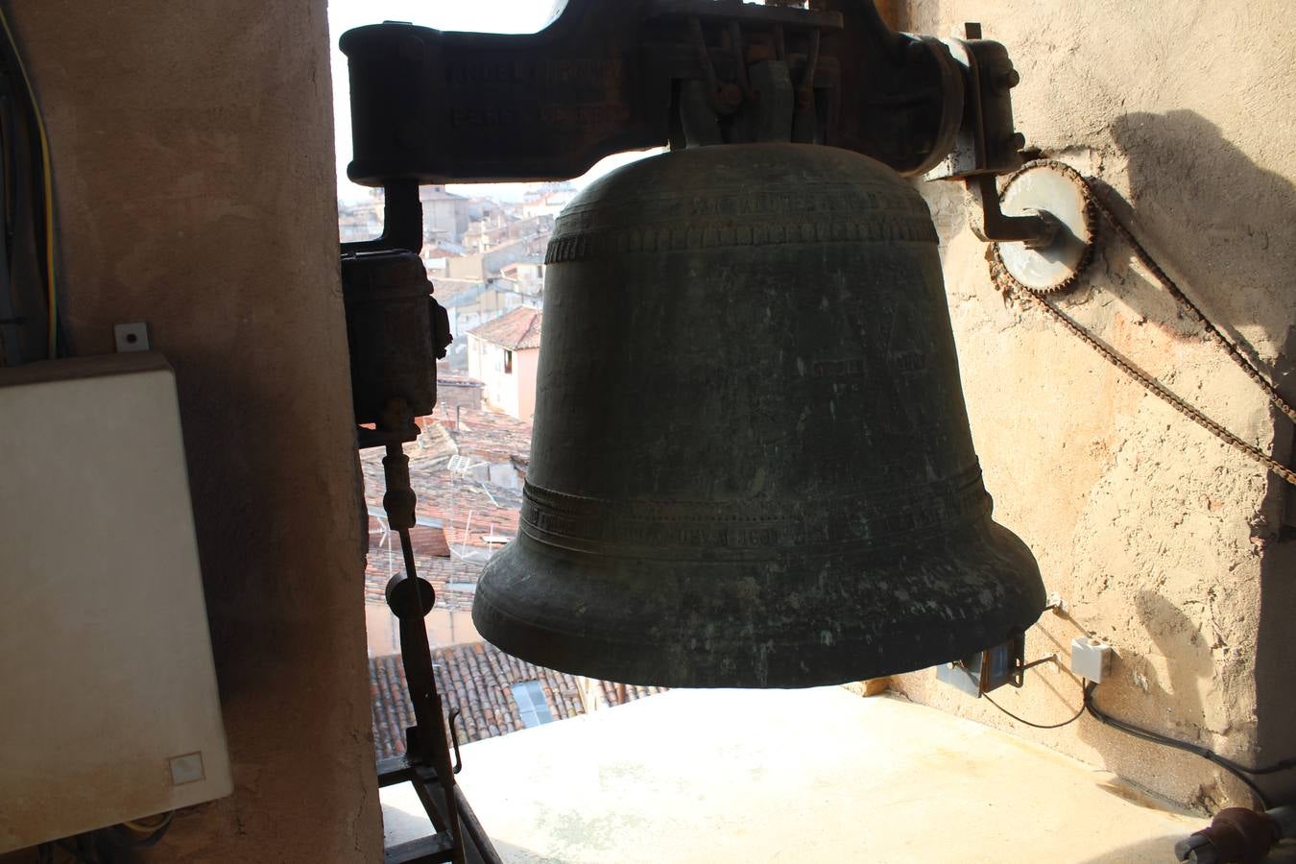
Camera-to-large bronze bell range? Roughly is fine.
2.6 metres
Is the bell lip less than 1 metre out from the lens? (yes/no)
No
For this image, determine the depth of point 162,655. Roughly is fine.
2.4 metres
